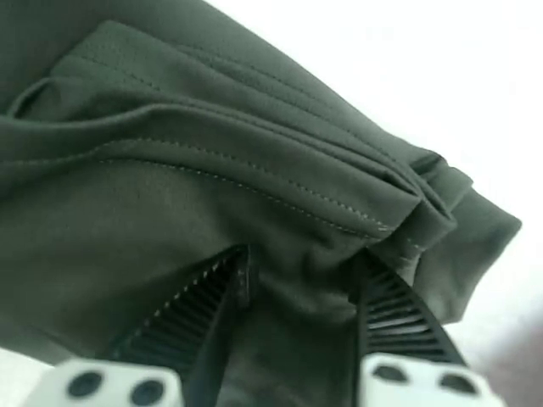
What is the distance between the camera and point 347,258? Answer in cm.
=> About 12.8 centimetres
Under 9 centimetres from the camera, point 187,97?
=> No
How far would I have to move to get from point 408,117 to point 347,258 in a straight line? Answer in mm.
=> About 53 millimetres
